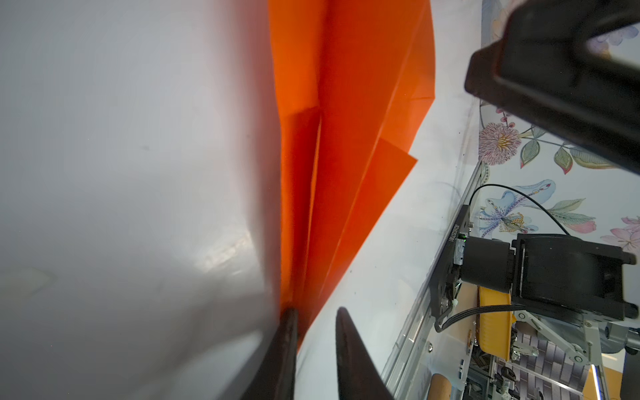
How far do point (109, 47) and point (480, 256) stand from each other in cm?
37.7

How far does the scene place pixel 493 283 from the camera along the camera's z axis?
28.8cm

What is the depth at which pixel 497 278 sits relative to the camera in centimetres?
28.4

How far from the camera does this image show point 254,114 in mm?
71

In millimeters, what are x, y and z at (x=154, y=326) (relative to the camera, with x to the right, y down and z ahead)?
(-43, 33, 60)

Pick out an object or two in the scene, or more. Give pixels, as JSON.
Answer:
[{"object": "paper", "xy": [332, 194]}]

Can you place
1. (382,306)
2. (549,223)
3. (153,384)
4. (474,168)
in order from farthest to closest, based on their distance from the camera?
(549,223)
(474,168)
(382,306)
(153,384)

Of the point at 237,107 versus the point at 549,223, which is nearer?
the point at 237,107

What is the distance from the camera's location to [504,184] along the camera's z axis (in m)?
0.530

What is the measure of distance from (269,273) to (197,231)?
0.109 feet

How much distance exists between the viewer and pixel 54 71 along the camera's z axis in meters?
0.042

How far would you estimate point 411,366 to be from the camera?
234 mm

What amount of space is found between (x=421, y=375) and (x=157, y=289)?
1.058 ft

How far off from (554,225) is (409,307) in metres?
0.528

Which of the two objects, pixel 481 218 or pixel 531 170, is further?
pixel 481 218

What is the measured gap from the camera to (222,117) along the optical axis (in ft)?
0.213

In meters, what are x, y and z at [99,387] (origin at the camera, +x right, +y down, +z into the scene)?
(-0.051, 0.042, 0.053)

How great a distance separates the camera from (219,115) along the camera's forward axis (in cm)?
6.4
